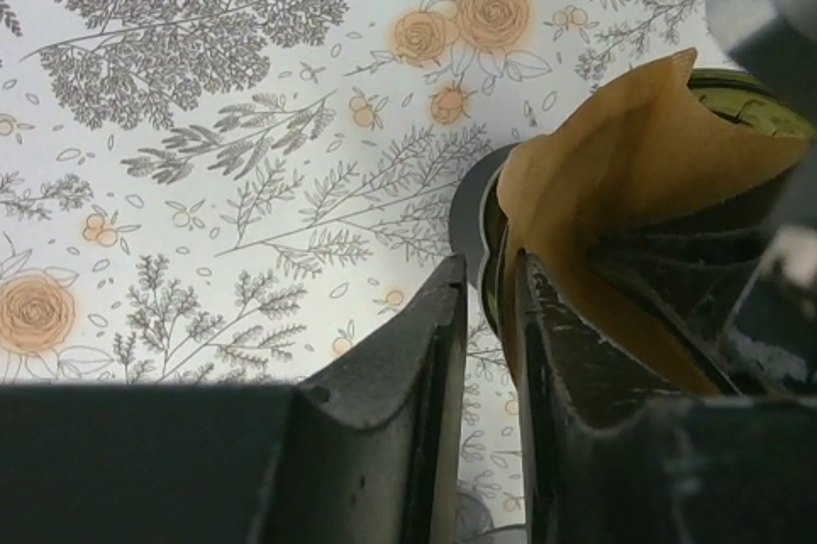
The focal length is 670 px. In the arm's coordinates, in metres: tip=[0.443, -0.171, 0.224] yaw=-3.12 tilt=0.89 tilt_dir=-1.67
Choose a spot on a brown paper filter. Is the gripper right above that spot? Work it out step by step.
Brown paper filter: pixel (641, 156)
Where the gripper would land: (439, 227)
Offset right in the picture ~ 0.044 m
Offset up in the picture ~ 0.027 m
Picture right, in the arm's axes = (cos(yaw), sin(yaw)) = (cos(-3.12), sin(-3.12)) = (-1.000, -0.022)
Picture up, in the arm's axes = (-sin(yaw), cos(yaw)) = (0.022, -1.000)
Move = offset right * picture right + offset up * picture up = 0.044 * (-1.000, -0.022) + 0.027 * (0.022, -1.000) = (-0.043, -0.028) m
New position = tip + move = (0.443, -0.171) + (-0.043, -0.028) = (0.400, -0.199) m
Length of the move = sqrt((-0.043)**2 + (-0.028)**2) = 0.051 m
Lined up (within 0.02 m)? 0.051 >= 0.02, so no
